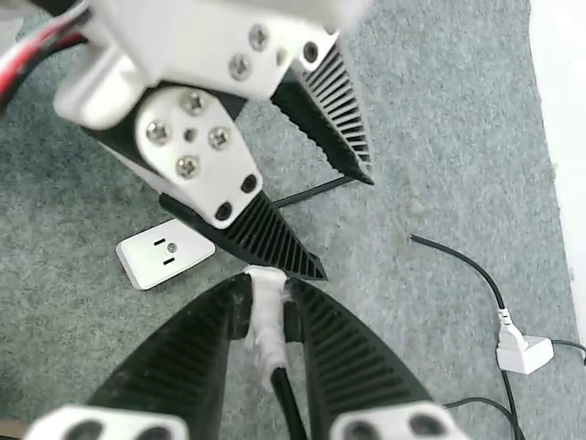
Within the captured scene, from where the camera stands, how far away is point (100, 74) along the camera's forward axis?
0.265ft

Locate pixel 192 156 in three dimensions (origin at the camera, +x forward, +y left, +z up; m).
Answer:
(0.099, 0.026, 0.015)

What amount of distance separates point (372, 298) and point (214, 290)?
22.1 cm

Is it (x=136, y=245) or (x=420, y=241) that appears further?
(x=420, y=241)

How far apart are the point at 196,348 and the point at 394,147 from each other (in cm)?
28.9

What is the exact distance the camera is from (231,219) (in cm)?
11.7

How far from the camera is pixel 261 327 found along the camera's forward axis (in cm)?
11.9

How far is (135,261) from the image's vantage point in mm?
221

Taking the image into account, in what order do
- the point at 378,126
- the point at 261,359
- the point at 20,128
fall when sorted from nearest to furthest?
the point at 261,359 < the point at 20,128 < the point at 378,126

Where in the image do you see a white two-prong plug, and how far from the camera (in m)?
(267, 318), 0.121 m

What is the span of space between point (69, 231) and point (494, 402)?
0.37m

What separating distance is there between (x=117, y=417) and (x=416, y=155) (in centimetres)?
33.2

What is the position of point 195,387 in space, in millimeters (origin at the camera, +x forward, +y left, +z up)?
(85, 22, -34)

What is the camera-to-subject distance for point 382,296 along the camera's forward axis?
1.069ft

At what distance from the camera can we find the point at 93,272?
23.1 centimetres

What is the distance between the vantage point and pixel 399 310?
1.093ft

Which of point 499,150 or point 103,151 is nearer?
point 103,151

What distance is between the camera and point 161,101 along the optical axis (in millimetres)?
89

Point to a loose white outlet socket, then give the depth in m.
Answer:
(165, 257), 0.229 m
